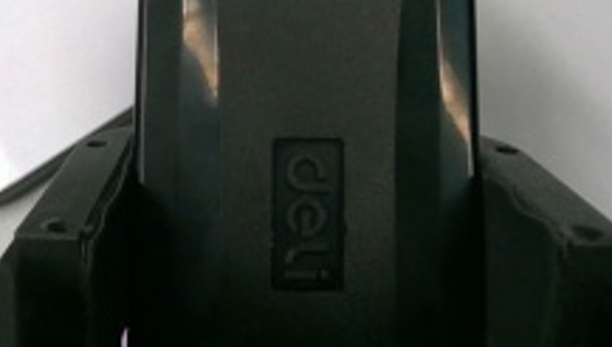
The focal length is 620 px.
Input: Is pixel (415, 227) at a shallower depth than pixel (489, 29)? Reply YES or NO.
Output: YES
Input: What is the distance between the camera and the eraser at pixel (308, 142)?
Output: Looks like 7.7 cm.
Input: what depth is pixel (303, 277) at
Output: 7.7 cm or so.
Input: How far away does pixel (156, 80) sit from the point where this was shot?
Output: Its depth is about 7.5 cm.
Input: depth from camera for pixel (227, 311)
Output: 7.6 cm or so.
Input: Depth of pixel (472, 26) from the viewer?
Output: Roughly 7.9 cm from the viewpoint.
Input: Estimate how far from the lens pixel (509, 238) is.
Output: It's 7.5 cm away.
